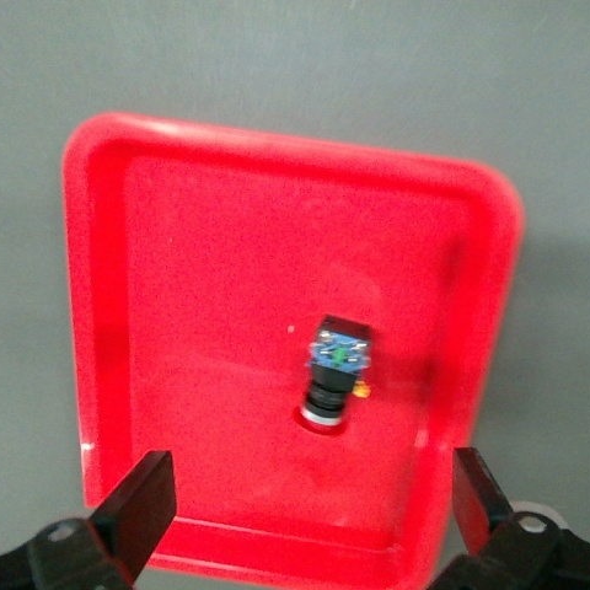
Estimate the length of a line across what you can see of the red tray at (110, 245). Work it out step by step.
Physical span: about 27.1 cm
Opposite edges: (73, 332), (482, 390)
Span in the image = sqrt((482 - 73)^2 + (390 - 332)^2) = 413 px
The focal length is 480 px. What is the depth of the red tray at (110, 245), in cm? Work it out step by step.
Depth = focal length * physical span / span in the image = 480 * 27.1 / 413 = 31.5 cm
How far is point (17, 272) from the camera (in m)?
0.328
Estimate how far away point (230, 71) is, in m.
0.276
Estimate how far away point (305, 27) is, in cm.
26.6
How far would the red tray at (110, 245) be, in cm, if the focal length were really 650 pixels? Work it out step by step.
Depth = focal length * physical span / span in the image = 650 * 27.1 / 413 = 42.7 cm
